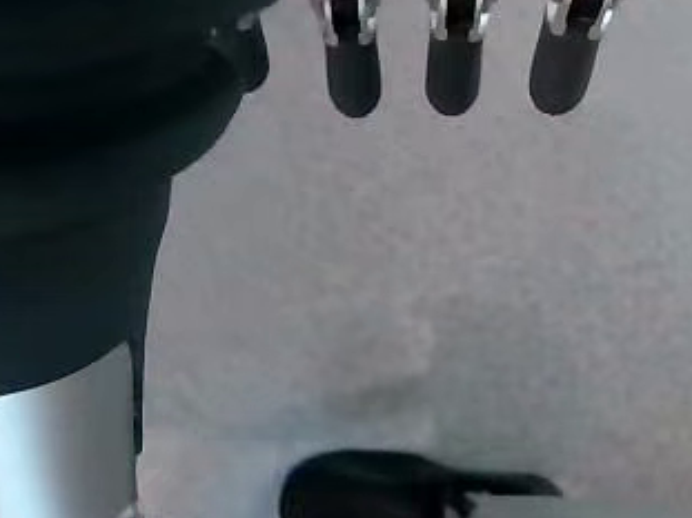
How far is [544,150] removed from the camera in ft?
1.74

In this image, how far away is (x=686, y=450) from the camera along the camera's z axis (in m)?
0.47

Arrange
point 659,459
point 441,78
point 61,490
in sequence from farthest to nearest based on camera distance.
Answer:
point 659,459 → point 441,78 → point 61,490

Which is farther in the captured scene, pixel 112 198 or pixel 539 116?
pixel 539 116

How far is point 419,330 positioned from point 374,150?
5.71 inches

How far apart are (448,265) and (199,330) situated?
0.19 metres

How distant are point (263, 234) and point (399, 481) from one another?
20.6 centimetres

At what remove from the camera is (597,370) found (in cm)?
49.0

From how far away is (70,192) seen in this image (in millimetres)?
76

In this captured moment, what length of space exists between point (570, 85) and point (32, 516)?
0.543 feet

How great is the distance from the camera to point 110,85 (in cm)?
7.4

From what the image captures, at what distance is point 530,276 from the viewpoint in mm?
509

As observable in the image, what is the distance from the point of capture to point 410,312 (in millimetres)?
512

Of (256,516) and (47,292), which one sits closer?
(47,292)

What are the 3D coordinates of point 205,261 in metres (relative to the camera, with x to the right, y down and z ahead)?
(-0.106, 0.002, 0.536)

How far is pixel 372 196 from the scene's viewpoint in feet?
1.76

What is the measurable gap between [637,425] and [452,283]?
16.2 cm

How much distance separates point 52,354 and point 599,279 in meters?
0.46

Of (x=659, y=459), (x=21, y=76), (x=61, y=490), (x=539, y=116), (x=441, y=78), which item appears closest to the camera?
(x=21, y=76)

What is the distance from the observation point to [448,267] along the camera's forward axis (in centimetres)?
51.7

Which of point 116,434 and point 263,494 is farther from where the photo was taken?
point 263,494

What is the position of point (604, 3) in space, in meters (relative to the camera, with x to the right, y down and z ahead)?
(0.060, -0.060, 0.160)

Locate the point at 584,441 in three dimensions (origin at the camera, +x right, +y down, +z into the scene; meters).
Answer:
(0.166, 0.127, 0.480)
